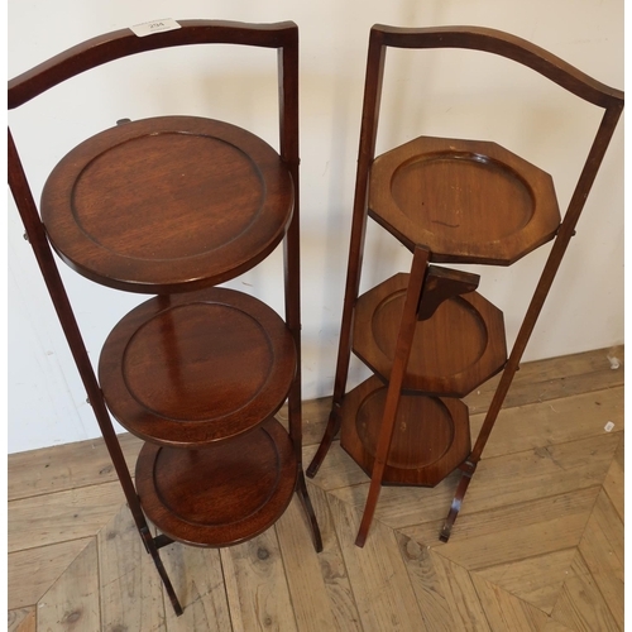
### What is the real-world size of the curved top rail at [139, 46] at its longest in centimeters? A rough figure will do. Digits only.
30

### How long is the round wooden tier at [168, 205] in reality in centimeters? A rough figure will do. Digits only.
28

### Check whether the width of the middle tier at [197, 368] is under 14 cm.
No

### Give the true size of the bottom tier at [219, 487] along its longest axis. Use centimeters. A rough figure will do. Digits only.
23

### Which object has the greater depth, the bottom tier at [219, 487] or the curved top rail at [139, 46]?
bottom tier

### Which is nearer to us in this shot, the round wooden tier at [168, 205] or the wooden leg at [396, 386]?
round wooden tier

